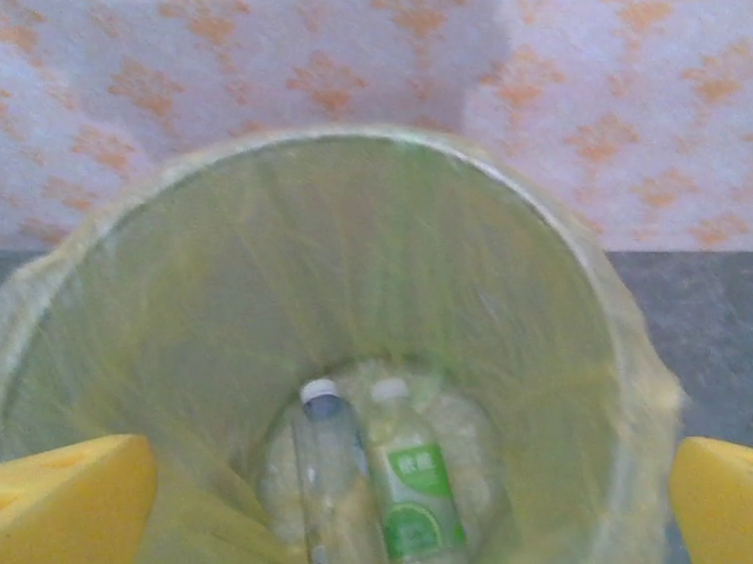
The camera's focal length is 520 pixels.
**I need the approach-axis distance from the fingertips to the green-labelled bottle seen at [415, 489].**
20.8 cm

